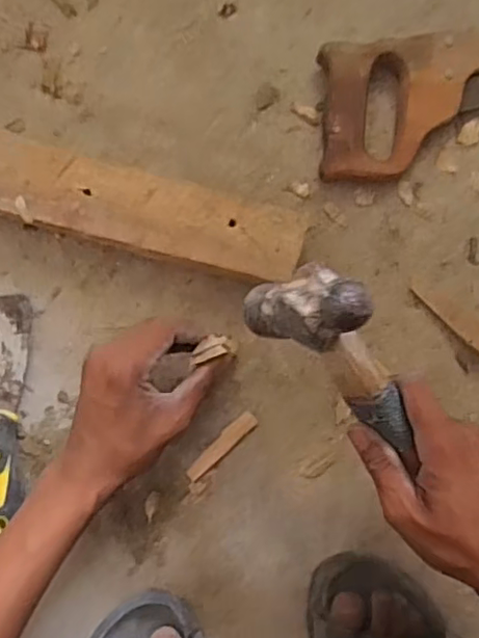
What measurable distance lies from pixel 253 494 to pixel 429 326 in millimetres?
208

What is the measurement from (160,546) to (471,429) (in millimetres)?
276

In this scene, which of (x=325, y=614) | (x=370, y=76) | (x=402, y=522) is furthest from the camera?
(x=370, y=76)

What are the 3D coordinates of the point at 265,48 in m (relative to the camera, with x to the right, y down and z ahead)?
(0.023, -0.220, 0.552)

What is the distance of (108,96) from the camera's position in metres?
0.544

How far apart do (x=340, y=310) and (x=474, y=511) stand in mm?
146

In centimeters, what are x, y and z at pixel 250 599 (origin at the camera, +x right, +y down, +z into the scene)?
(1.0, 24.0, 50.6)

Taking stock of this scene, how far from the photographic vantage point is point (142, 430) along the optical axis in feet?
1.381

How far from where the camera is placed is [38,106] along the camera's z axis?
541 mm

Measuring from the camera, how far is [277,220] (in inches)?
19.53

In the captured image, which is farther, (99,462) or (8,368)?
(8,368)

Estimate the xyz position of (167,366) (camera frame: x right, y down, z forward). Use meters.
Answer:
(-0.059, 0.042, 0.523)

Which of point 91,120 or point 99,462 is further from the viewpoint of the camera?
point 91,120

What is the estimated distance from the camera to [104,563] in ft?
1.626

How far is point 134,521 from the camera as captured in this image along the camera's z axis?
1.645ft

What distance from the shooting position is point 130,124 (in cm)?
54.2

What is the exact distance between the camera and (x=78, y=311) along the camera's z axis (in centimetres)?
52.5

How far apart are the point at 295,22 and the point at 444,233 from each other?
21.3cm

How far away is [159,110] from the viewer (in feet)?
1.780

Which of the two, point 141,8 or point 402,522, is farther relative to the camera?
point 141,8

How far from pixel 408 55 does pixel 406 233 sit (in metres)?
0.137

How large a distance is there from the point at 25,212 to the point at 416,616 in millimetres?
440

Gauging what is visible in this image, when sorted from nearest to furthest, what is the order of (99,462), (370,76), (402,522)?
(402,522), (99,462), (370,76)
